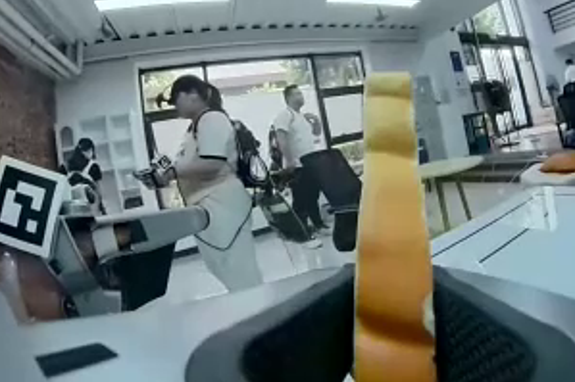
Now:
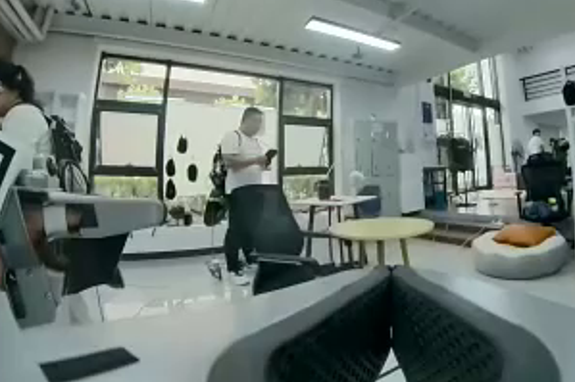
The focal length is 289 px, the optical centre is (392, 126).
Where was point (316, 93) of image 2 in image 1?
[344, 63]
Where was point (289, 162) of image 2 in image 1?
[334, 132]
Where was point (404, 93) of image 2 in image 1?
[431, 46]
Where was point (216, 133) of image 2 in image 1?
[265, 116]
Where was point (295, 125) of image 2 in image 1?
[332, 97]
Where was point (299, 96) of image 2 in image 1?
[328, 70]
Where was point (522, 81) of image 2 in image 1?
[546, 14]
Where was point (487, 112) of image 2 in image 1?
[516, 50]
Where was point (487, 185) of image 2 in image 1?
[527, 123]
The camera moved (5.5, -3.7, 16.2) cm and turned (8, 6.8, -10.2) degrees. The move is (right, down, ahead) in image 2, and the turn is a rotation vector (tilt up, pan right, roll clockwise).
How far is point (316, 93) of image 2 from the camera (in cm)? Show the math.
Match in image 1: (344, 63)
Lens distortion: small
With the camera's turn undone = (344, 63) rotated by (-8, -6.8, 10.2) degrees = (318, 93)
Parallax in x = 318 − 316 = 2 px, too small to triangulate
Depth by eye ≈ 487.3 cm
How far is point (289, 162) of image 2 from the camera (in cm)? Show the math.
Match in image 1: (334, 132)
Lens distortion: small
With the camera's turn undone = (334, 132) rotated by (-8, -6.8, 10.2) degrees = (293, 159)
Parallax in x = 293 − 289 = 4 px, too small to triangulate
Depth by eye ≈ 448.1 cm
